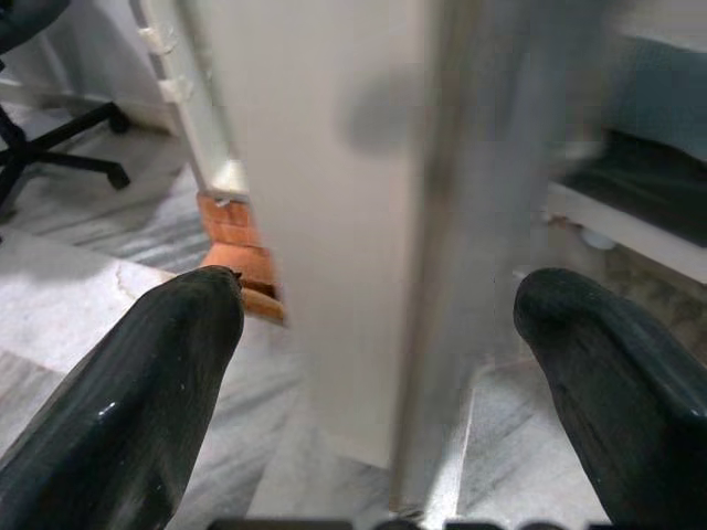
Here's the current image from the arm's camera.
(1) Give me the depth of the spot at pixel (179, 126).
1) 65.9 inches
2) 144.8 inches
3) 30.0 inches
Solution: 3) 30.0 inches
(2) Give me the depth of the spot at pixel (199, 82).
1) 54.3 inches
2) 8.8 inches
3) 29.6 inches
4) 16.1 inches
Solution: 3) 29.6 inches
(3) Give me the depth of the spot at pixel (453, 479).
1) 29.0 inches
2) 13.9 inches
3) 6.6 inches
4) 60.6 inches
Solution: 1) 29.0 inches
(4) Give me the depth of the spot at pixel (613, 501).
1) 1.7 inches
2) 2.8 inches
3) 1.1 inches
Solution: 2) 2.8 inches
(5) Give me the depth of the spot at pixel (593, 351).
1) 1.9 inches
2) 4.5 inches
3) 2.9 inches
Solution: 3) 2.9 inches
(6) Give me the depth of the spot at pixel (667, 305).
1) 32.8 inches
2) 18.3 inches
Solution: 1) 32.8 inches
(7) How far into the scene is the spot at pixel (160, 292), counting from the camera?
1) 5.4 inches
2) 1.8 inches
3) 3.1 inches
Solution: 3) 3.1 inches
